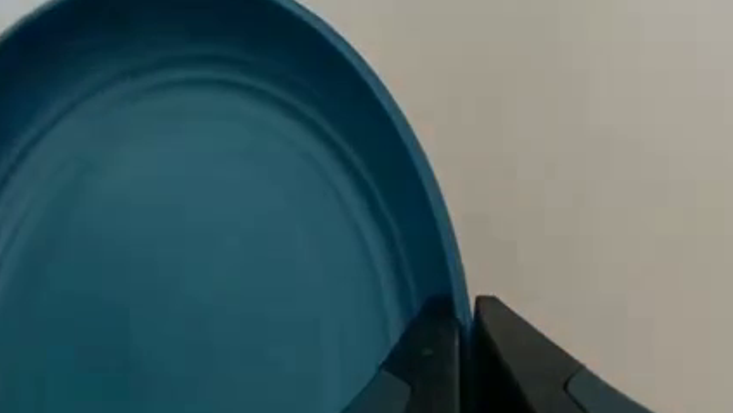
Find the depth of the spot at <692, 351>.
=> About 24.0 centimetres
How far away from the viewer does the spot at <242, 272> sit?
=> About 14.0 centimetres
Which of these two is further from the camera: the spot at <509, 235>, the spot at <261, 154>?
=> The spot at <509, 235>
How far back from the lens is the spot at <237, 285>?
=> About 14.0 centimetres
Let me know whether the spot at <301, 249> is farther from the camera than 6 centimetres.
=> Yes
